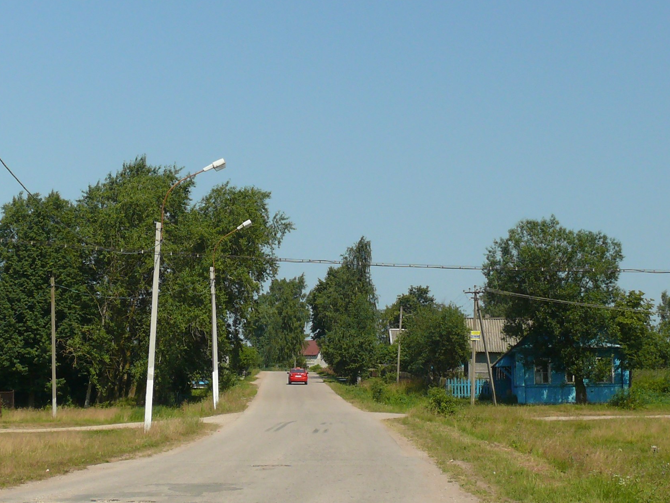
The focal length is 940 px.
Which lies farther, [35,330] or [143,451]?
[35,330]

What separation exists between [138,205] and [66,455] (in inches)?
1353

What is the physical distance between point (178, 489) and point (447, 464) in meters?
7.34

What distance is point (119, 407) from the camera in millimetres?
51893

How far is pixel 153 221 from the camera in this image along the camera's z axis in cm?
5475

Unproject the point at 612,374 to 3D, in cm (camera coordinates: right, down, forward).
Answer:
(1843, 819, 6233)

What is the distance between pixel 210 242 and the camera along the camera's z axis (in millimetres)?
54642

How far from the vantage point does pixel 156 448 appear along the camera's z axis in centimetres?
2588

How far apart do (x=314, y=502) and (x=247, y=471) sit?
4998mm

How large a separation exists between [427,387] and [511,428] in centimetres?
4022

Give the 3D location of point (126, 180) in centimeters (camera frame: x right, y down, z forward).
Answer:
(-1370, -461, 6235)

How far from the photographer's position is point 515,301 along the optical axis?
59.6 metres

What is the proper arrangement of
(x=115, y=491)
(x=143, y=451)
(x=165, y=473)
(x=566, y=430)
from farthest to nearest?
(x=566, y=430) > (x=143, y=451) > (x=165, y=473) > (x=115, y=491)

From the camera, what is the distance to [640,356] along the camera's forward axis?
5872 cm

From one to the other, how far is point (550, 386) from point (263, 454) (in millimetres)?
45029

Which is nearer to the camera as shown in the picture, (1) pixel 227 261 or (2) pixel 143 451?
(2) pixel 143 451

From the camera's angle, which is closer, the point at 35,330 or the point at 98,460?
the point at 98,460

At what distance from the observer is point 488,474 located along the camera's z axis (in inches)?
733

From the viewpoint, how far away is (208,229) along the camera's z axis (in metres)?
55.2

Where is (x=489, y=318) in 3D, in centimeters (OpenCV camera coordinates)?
(1268, 556, 7714)

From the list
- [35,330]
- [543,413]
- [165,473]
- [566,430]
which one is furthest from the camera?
[35,330]

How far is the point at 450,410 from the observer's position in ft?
144

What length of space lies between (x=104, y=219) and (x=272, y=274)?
36.9 ft
